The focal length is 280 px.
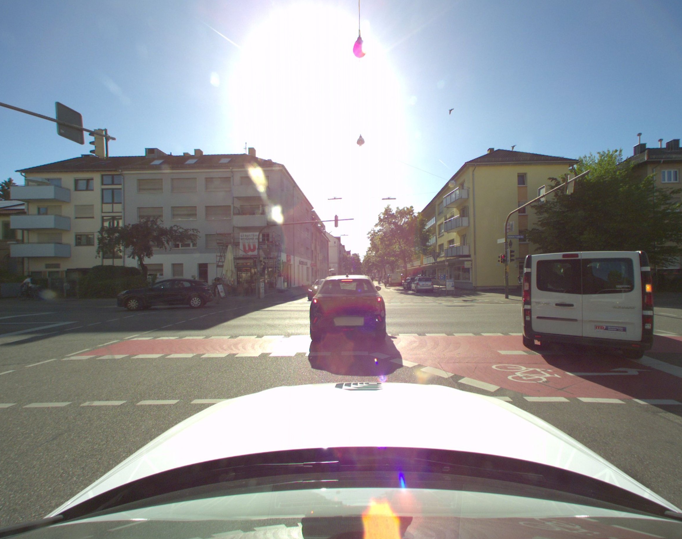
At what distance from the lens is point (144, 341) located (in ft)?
23.9

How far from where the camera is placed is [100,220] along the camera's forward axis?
29870mm

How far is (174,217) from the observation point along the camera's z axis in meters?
29.3

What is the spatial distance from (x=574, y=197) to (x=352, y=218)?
1772cm

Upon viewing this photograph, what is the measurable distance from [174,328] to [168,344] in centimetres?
221

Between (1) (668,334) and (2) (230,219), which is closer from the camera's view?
(1) (668,334)

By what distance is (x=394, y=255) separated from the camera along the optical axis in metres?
36.9

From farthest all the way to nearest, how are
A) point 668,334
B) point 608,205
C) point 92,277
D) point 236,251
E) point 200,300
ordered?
point 236,251 > point 92,277 > point 608,205 > point 200,300 > point 668,334

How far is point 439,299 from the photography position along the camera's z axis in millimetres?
18163

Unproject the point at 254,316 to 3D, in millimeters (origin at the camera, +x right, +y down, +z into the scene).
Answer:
(-3220, 1768, 10803)

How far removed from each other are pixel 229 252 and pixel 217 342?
18.5 m

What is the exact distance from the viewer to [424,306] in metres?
13.2

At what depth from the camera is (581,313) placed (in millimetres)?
4747

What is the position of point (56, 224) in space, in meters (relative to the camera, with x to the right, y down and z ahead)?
(-27.19, -4.19, 28.75)

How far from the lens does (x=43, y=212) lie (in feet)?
104

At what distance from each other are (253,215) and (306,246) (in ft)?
44.6

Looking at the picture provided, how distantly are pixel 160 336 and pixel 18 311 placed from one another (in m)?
13.2

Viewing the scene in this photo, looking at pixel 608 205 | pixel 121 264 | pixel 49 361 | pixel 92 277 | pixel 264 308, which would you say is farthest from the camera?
pixel 121 264

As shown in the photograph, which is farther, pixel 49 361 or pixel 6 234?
pixel 6 234

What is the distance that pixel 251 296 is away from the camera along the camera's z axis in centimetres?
2256

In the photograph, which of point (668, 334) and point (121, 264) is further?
point (121, 264)

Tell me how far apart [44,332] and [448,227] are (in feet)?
98.5

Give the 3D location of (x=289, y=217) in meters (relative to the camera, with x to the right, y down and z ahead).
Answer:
(-5.54, -5.56, 31.14)
